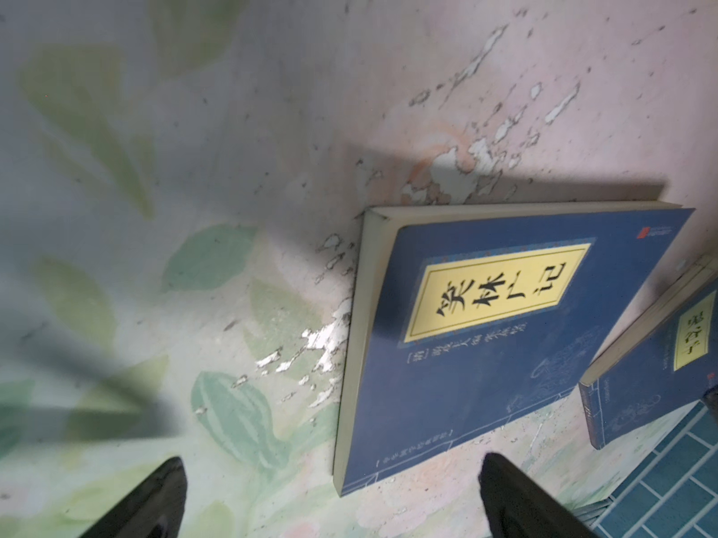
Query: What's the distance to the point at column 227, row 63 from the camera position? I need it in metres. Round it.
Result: About 0.07 metres.
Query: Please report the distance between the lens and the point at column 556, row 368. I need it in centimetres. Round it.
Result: About 19 centimetres.
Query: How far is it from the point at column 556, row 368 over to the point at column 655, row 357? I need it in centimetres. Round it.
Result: About 15 centimetres.
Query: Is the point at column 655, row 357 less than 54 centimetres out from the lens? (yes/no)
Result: Yes.
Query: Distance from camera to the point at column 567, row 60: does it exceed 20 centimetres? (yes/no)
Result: No.
